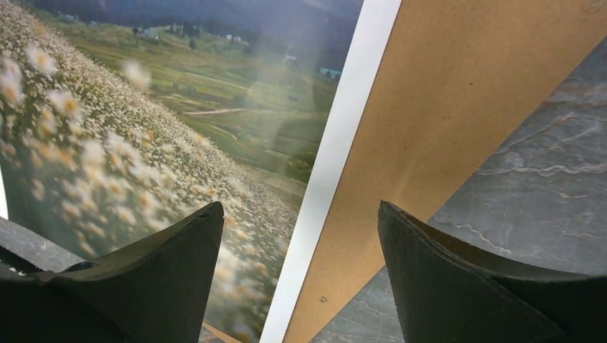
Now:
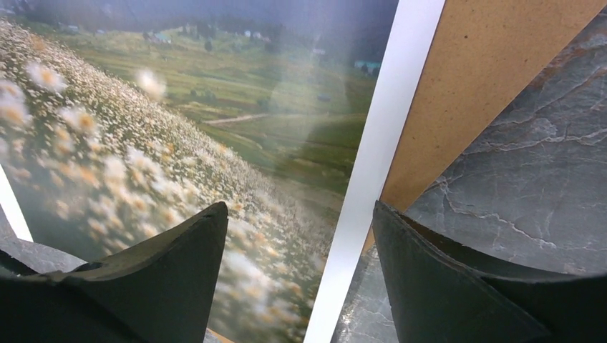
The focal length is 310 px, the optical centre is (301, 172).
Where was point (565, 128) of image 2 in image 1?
[530, 161]
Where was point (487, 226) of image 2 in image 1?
[461, 234]
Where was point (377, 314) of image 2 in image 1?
[361, 302]
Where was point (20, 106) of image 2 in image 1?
[16, 85]
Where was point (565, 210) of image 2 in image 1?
[521, 225]
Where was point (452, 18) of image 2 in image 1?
[456, 67]
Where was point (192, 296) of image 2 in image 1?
on the gripper
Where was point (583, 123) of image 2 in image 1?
[542, 159]
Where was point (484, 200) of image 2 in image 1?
[461, 213]
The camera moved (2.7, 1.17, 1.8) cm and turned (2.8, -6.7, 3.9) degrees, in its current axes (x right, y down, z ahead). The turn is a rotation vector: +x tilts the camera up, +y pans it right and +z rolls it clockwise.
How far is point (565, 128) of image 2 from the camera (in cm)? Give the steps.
In image 1: (530, 161)
Lens distortion: small
Without the rotation = (530, 161) rotated by (-2.8, 6.7, -3.9) degrees = (590, 157)
Disparity in y = 157 − 128 = 29 px
Pixels from centre = 157 − 172 = -15 px
Depth = (focal length × move down − pixels from centre × move ahead) / disparity = (310 × 1.17 − (-15) × 1.8) / 29 = (362.7 − (-27)) / 29 = 389.7 / 29 = 13.4 cm
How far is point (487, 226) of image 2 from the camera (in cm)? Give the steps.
In image 1: (461, 234)
Lens distortion: small
Without the rotation = (461, 234) rotated by (-2.8, 6.7, -3.9) degrees = (517, 242)
Disparity in x = 517 − 487 = 30 px
Pixels from centre = 517 − 301 = 216 px
Depth = (focal length × move right − pixels from centre × move ahead) / disparity = (310 × 2.7 − 216 × 1.8) / 30 = (837 − 388.8) / 30 = 448.2 / 30 = 14.9 cm
